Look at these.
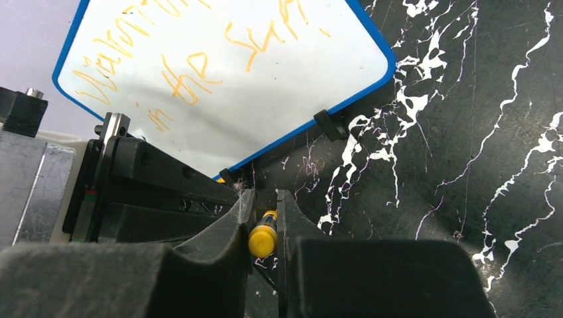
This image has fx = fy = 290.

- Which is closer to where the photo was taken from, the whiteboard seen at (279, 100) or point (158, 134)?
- The whiteboard seen at (279, 100).
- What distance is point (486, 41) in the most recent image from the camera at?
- 208 millimetres.
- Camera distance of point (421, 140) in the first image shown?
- 235 millimetres.
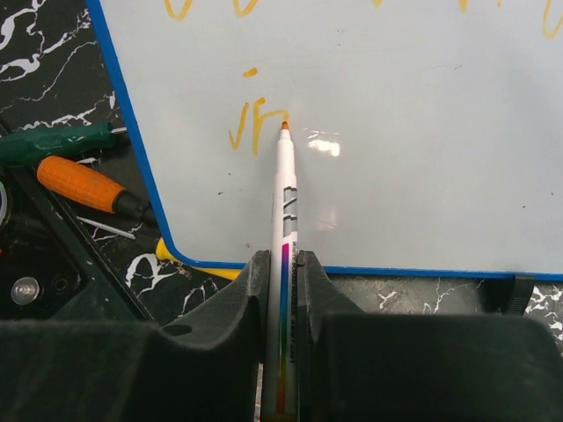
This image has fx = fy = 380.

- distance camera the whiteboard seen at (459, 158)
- 188 millimetres.
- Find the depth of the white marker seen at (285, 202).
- 140 millimetres.
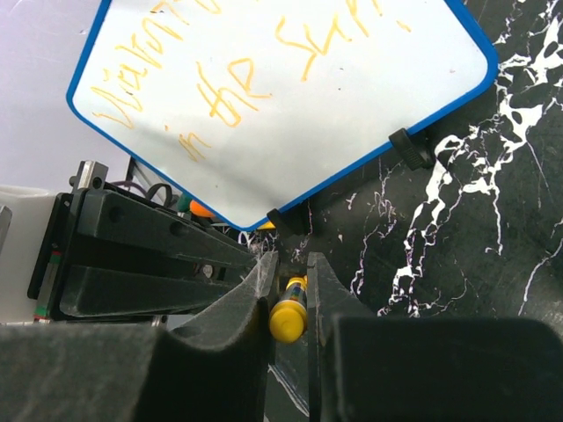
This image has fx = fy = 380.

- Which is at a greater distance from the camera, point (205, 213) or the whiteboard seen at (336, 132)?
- Point (205, 213).
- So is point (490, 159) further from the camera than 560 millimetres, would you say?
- No.
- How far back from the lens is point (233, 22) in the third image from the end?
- 222 millimetres.
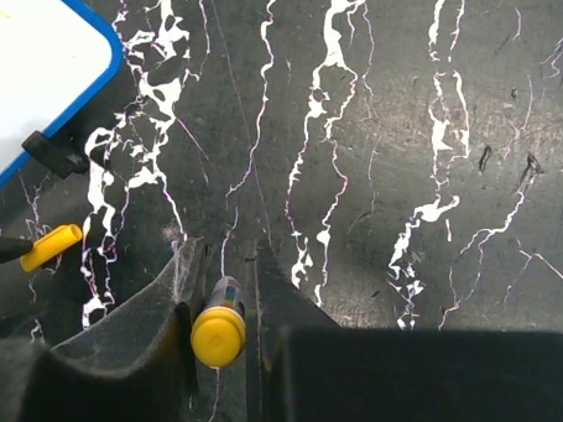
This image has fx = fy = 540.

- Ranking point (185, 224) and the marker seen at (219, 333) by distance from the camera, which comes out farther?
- Point (185, 224).
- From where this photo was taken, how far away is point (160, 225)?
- 313 millimetres.
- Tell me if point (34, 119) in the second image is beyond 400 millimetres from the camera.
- No.
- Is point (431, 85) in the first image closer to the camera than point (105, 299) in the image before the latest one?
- No.
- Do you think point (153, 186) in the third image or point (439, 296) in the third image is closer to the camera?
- Point (439, 296) in the third image.
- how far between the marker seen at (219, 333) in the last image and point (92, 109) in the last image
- 264 millimetres.
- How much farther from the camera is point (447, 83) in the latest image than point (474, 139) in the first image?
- 63 millimetres.
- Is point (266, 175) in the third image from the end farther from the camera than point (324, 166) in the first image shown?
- No.
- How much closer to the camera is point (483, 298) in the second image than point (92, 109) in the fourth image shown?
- 65 millimetres.
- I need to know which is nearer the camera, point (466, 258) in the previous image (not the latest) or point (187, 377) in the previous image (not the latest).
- Point (187, 377) in the previous image (not the latest).
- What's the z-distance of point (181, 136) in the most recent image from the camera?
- 308 millimetres.
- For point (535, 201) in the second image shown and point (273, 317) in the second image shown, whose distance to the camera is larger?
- Point (535, 201) in the second image shown.
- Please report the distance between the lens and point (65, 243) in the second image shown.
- 293 millimetres.
